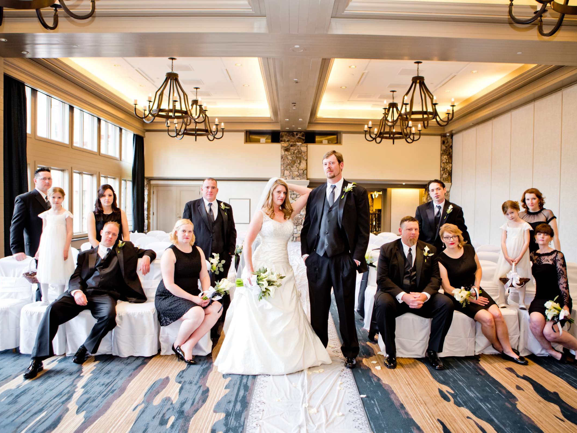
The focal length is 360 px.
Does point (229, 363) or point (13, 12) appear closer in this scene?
point (229, 363)

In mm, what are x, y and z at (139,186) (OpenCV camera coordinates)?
(-4940, -1005, 11973)

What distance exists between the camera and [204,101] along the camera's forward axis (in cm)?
1094

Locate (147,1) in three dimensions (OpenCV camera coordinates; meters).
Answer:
(-1.85, -2.82, 4.72)

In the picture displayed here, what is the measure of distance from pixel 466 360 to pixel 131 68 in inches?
338

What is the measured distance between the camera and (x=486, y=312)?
125 inches

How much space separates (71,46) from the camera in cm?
548

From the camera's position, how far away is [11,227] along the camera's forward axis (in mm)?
4041

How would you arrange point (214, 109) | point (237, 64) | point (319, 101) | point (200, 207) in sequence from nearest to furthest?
point (200, 207), point (237, 64), point (319, 101), point (214, 109)

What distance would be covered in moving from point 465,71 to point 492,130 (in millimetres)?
2632

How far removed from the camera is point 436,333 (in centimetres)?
316

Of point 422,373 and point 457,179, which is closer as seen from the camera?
point 422,373

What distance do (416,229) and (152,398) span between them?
8.29 ft

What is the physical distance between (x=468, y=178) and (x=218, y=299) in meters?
10.4

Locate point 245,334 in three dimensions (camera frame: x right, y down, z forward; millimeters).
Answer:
(-359, 980, 2977)

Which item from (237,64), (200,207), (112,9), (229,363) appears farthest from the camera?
(237,64)

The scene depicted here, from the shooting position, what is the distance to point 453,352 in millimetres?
3264

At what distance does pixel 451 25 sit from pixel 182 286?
498 centimetres

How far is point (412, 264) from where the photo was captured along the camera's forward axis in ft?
10.9

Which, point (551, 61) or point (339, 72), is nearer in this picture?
point (551, 61)

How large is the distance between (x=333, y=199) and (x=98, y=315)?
7.44 ft

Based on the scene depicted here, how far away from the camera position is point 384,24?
16.3ft

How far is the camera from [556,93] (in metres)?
7.57
